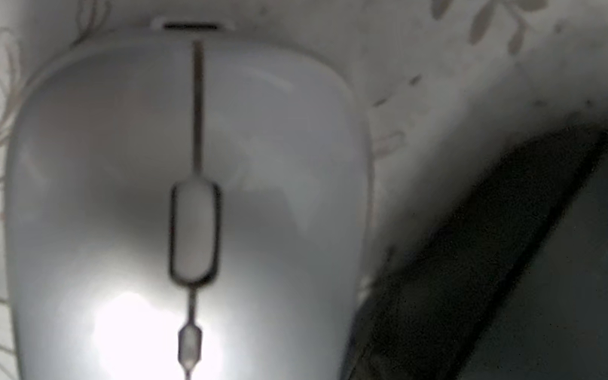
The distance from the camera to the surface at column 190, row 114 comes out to 6 centimetres.
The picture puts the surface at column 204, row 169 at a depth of 7 centimetres.
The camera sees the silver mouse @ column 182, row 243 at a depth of 7 centimetres.
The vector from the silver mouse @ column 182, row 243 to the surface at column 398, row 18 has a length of 5 centimetres.
